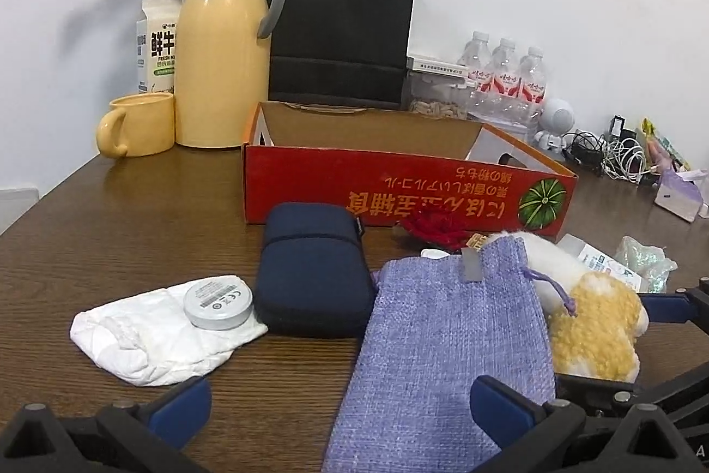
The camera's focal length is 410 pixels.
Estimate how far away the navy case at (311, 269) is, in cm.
25.6
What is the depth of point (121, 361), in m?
0.183
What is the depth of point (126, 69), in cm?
65.9
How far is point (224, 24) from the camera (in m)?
0.435
